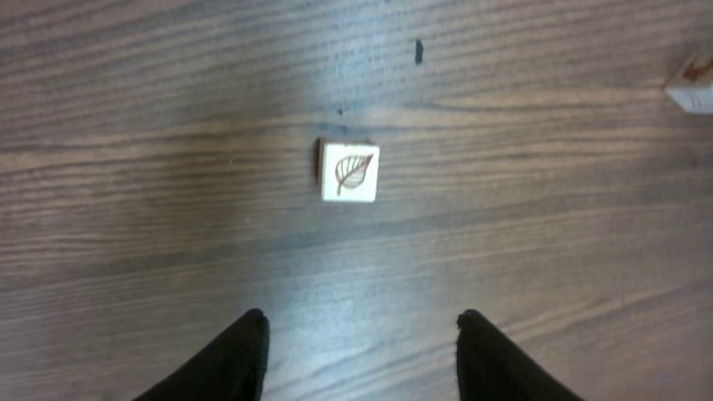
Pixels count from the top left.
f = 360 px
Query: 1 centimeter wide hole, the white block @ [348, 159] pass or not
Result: no
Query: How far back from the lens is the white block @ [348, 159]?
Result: approximately 0.189 meters
